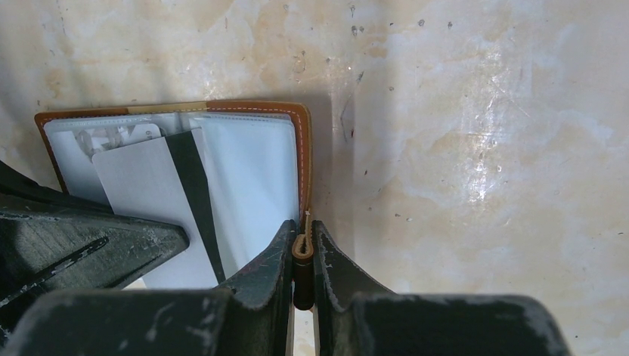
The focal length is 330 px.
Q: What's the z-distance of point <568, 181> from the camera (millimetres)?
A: 129
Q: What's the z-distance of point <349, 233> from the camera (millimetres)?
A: 160
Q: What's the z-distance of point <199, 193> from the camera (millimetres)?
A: 161
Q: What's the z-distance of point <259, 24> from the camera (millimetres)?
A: 136
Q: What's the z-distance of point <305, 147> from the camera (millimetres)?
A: 141
